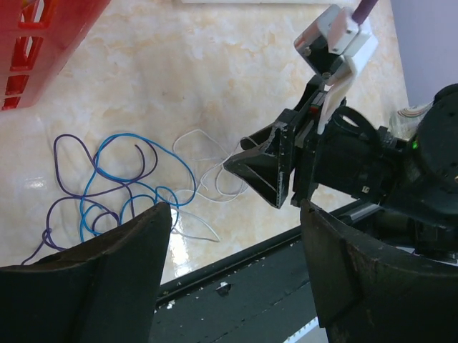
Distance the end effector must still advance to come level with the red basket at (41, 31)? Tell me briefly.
I'd say 2.1cm.
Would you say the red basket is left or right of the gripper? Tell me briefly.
Hmm, left.
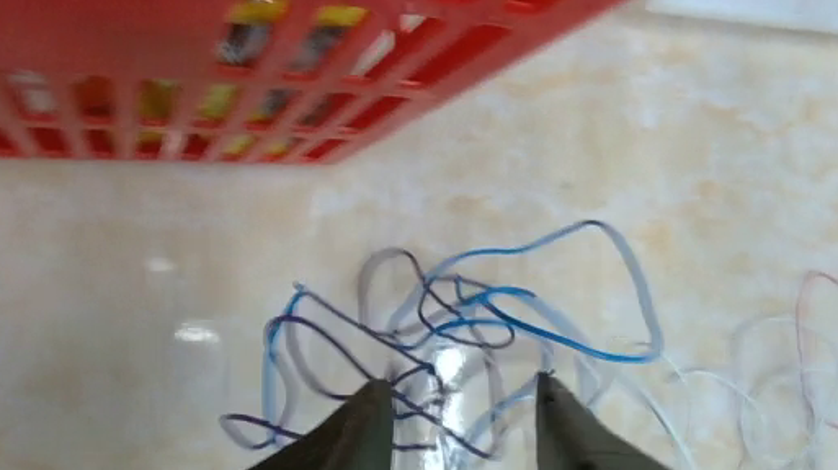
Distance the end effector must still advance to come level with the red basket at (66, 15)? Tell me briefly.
I'd say 3.1cm.
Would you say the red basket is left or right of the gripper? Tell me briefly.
Hmm, left.
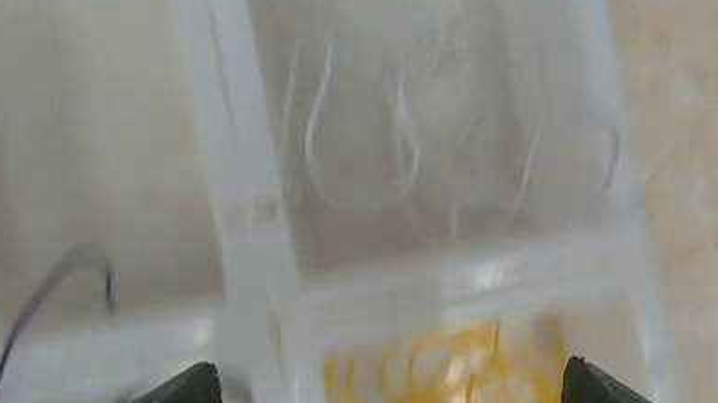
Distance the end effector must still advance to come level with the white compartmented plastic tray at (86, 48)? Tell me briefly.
I'd say 16.7cm.
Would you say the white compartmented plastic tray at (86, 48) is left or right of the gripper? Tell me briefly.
Hmm, left.
